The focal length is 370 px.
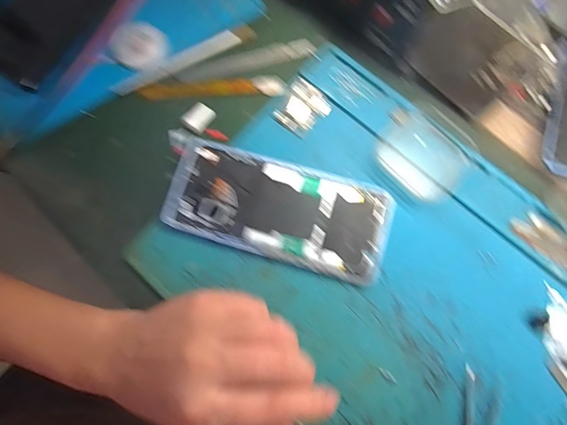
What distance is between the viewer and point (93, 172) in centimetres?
30.7

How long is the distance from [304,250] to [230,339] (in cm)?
9.2

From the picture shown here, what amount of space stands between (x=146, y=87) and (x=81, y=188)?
0.10 metres

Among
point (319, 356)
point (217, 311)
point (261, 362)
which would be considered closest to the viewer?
point (261, 362)

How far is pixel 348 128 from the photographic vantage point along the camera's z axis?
30.2 centimetres

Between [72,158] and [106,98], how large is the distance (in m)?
0.06

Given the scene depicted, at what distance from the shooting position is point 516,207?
0.954 ft

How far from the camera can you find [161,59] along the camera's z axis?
317mm

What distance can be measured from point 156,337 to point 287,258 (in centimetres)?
10.4

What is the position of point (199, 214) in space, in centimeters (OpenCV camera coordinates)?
(-6.4, 0.1, 28.3)

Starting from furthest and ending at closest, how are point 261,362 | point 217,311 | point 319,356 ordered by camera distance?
point 319,356
point 217,311
point 261,362

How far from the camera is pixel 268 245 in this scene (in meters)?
0.28

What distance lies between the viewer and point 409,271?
28.1 cm

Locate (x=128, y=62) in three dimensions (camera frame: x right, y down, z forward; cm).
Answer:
(-13.1, -12.7, 31.3)

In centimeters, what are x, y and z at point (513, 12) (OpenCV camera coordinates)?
(14.6, -12.7, 23.4)

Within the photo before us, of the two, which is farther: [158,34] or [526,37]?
[158,34]

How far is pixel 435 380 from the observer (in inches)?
10.31

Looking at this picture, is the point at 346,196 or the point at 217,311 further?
the point at 346,196

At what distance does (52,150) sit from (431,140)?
12.27 inches

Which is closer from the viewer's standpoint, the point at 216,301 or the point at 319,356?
the point at 216,301

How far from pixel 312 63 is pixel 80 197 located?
0.741 feet

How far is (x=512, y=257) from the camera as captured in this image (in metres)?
0.28

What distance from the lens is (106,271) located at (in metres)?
0.29
